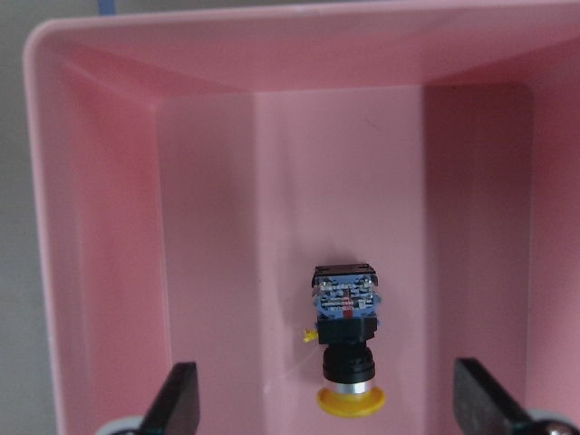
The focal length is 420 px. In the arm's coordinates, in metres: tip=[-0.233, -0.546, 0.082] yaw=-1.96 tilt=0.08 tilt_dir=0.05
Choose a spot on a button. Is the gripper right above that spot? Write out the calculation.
Button: at (348, 340)
Spot straight below the gripper: (319, 328)
Error right in the image ≈ 0.015 m
Error up in the image ≈ -0.007 m
Image right, in the arm's axes = (cos(yaw), sin(yaw)) = (cos(-1.96), sin(-1.96)) = (-0.379, -0.925)
Image up, in the arm's axes = (-sin(yaw), cos(yaw)) = (0.925, -0.379)
Move = error right × image right + error up × image up = 0.015 × (-0.379, -0.925) + (-0.007) × (0.925, -0.379) = (-0.012, -0.011) m
New position = tip + move = (-0.233, -0.546) + (-0.012, -0.011) = (-0.245, -0.557) m
Distance to move = √((-0.012)² + (-0.011)²) = 0.016 m
Lined up (within 0.02 m)? 0.016 < 0.02, so yes
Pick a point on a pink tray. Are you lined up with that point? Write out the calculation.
Pink tray: at (45, 226)
Spot straight below the gripper: (319, 328)
Error right in the image ≈ -0.104 m
Error up in the image ≈ 0.058 m
Image right, in the arm's axes = (cos(yaw), sin(yaw)) = (cos(-1.96), sin(-1.96)) = (-0.379, -0.925)
Image up, in the arm's axes = (-sin(yaw), cos(yaw)) = (0.925, -0.379)
Move = error right × image right + error up × image up = -0.104 × (-0.379, -0.925) + 0.058 × (0.925, -0.379) = (0.093, 0.074) m
New position = tip + move = (-0.233, -0.546) + (0.093, 0.074) = (-0.140, -0.472) m
Distance to move = √(0.093² + 0.074²) = 0.119 m
Lined up (within 0.02 m)? 0.119 ≥ 0.02, so no
